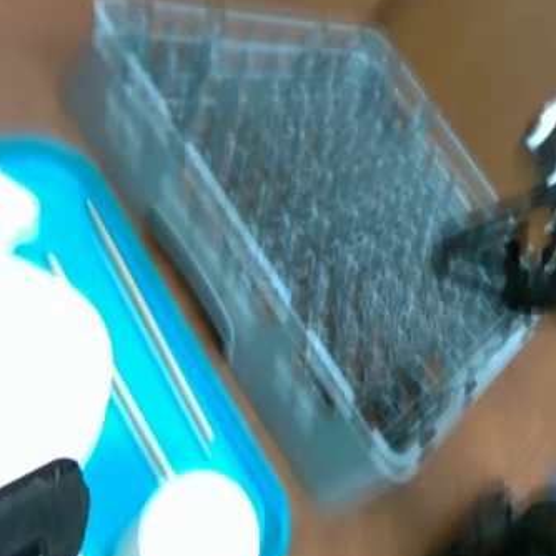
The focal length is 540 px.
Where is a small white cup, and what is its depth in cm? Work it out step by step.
Position in the image: (187, 551)
Opposite edges: (127, 532), (258, 532)
Size in the image = 258 − 127 = 131 px
Real size ≈ 8.0 cm
Depth = focal length × real size / size in the image = 540 × 8.0 / 131 = 33.0 cm
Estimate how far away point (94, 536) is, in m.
0.362
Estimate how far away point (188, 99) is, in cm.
58.5
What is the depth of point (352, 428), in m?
0.435
